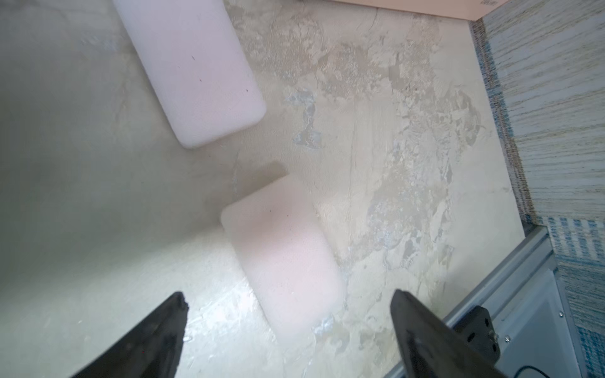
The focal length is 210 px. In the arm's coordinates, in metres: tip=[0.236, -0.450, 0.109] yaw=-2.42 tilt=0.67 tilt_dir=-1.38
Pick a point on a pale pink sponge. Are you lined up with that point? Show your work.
Pale pink sponge: at (285, 258)
Where the gripper would land if lowered straight down: (258, 265)
Offset right in the image ≈ 0.020 m
Offset up in the image ≈ 0.003 m
Image right, in the arm's axes = (cos(yaw), sin(yaw)) = (cos(-2.42), sin(-2.42)) = (-0.751, -0.661)
Image up, in the arm's axes = (-sin(yaw), cos(yaw)) = (0.661, -0.751)
Move = offset right × image right + offset up × image up = 0.020 × (-0.751, -0.661) + 0.003 × (0.661, -0.751) = (-0.013, -0.015) m
Target = tip + move = (0.236, -0.450) + (-0.013, -0.015) = (0.223, -0.465) m
Length of the move = √((-0.013)² + (-0.015)²) = 0.01985 m
Lined up (within 0.02 m)? 0.01985 < 0.02, so yes
